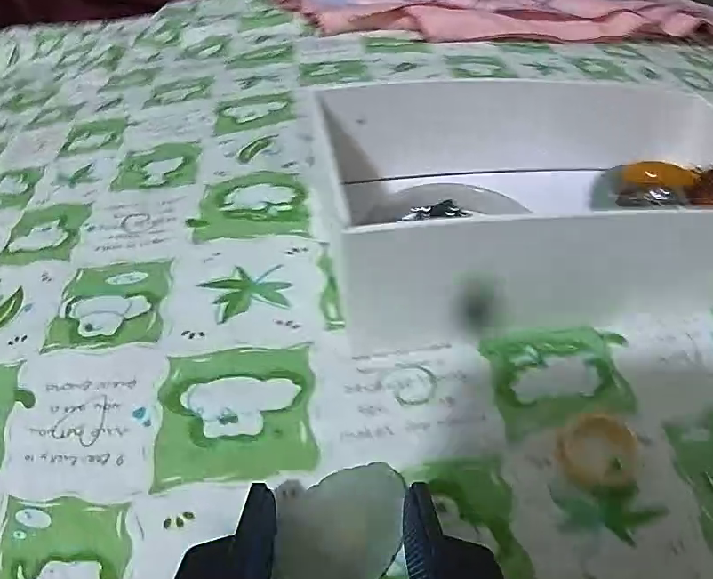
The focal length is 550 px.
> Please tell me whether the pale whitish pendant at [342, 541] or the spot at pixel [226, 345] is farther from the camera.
the spot at pixel [226, 345]
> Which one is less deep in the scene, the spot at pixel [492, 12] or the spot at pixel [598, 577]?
the spot at pixel [598, 577]
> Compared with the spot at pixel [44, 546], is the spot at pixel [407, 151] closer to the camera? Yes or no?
no
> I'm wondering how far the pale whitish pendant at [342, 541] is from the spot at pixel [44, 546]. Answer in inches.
3.1 in
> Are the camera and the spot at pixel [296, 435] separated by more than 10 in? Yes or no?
no
